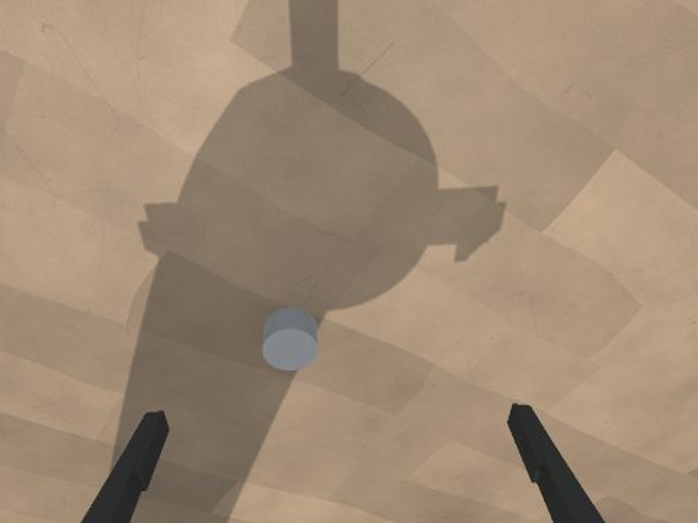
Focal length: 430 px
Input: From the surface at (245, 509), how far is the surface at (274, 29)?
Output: About 274 mm apart.
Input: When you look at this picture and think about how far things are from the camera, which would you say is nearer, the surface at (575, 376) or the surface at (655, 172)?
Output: It's the surface at (655, 172).
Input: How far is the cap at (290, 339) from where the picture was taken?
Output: That's 185 mm.
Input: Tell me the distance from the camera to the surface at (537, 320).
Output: That's 214 mm.
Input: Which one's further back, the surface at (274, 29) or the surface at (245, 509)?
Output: The surface at (245, 509) is the farther one.
